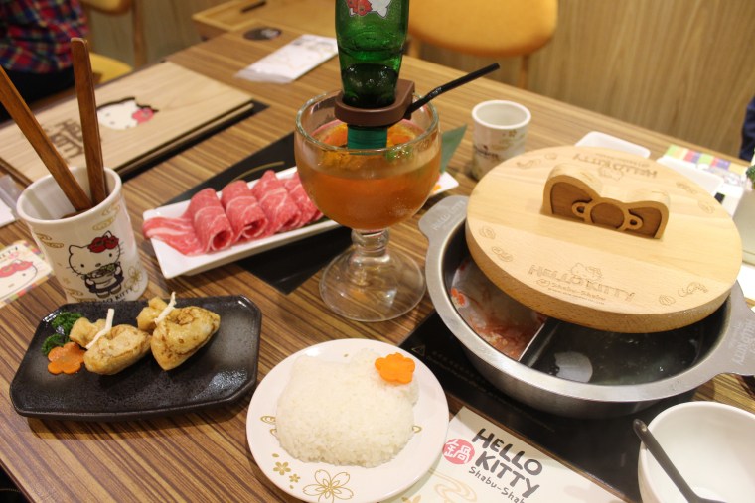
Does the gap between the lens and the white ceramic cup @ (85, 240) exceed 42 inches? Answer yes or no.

no

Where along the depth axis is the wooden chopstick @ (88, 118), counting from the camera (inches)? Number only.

22.5

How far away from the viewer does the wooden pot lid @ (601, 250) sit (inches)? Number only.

21.4

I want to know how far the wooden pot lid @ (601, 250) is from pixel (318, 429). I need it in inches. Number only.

9.7

